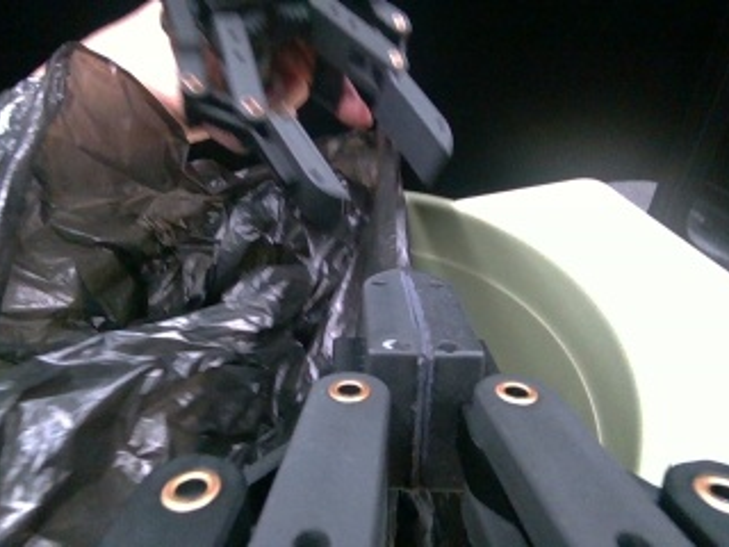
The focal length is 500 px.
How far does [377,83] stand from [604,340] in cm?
13.5

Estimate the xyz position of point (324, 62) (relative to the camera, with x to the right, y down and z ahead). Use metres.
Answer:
(-0.019, -0.102, 0.238)

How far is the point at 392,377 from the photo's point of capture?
77 millimetres

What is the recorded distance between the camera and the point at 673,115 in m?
1.374

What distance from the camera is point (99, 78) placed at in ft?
0.791

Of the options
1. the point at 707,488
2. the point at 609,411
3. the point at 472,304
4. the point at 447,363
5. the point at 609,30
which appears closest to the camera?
the point at 707,488

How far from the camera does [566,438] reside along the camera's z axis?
0.061 metres

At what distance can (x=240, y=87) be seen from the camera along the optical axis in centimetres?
17.5

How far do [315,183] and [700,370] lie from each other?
39.4 centimetres

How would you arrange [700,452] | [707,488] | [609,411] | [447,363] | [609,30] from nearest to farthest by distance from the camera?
[707,488] < [447,363] < [609,411] < [700,452] < [609,30]

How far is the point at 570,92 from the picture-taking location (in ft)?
4.116

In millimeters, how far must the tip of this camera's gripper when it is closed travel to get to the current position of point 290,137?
83

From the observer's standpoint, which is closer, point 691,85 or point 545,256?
point 545,256

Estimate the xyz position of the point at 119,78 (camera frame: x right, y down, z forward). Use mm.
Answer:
(-123, -98, 244)

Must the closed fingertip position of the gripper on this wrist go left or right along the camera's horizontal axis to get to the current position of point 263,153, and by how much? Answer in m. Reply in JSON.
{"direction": "left", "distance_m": 0.043}

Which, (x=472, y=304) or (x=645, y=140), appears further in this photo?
(x=645, y=140)

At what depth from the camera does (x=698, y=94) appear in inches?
51.63

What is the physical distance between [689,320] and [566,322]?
0.324 m

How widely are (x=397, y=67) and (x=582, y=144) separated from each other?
132.7 cm

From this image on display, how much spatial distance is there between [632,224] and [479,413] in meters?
0.590

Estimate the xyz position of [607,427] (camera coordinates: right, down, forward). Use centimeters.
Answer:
(8.6, 5.4, 17.7)

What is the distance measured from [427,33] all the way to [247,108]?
3.371 feet

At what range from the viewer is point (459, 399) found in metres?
0.078

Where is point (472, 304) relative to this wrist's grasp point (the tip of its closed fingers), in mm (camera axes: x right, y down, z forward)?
(49, 9, 143)

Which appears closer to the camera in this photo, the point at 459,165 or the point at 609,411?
the point at 609,411

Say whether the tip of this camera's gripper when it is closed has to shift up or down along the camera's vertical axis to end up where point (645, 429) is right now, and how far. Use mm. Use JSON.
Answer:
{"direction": "down", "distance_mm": 40}

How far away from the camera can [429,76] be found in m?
1.132
